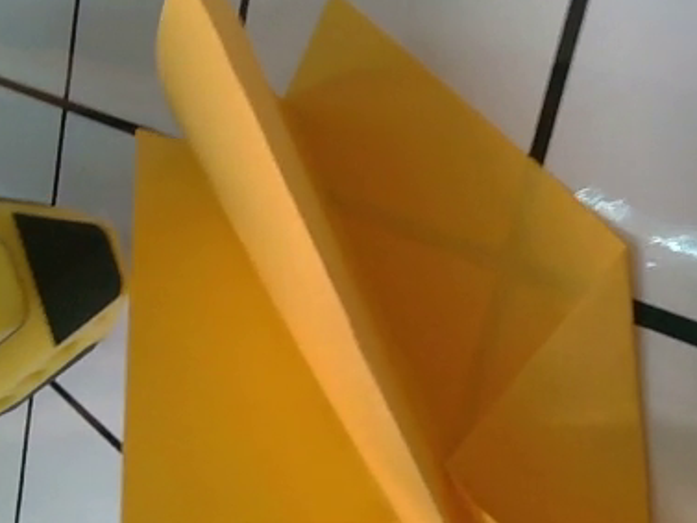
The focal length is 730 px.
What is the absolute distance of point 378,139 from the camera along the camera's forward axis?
6.36 inches

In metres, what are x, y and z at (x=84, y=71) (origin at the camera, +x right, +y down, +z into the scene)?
(-0.089, -0.064, 0.266)

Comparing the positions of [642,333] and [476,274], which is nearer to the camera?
[642,333]

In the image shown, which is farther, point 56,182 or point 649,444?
point 56,182

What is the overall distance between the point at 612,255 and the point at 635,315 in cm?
1.1

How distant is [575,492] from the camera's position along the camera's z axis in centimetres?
11.6

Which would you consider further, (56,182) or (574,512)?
(56,182)

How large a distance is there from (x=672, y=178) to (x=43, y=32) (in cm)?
25.2

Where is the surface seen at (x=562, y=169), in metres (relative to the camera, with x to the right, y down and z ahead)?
(0.038, -0.016, 0.128)

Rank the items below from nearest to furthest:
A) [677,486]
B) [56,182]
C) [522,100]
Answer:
1. [677,486]
2. [522,100]
3. [56,182]

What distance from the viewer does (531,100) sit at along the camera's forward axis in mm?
133

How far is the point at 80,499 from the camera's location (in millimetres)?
265

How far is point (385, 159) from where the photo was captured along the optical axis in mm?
159

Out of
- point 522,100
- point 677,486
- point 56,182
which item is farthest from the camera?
point 56,182

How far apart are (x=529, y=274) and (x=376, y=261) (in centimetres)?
4.0

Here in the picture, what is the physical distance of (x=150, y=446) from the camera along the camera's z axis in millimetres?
140

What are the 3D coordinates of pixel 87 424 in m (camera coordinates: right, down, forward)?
(-0.090, 0.057, 0.261)

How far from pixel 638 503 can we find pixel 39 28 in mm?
273

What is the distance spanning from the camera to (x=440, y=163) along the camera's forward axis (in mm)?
148

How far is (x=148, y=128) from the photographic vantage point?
0.766 feet

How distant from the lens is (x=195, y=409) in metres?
0.145

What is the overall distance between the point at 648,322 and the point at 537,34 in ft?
0.184

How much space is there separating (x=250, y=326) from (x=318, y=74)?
62 millimetres
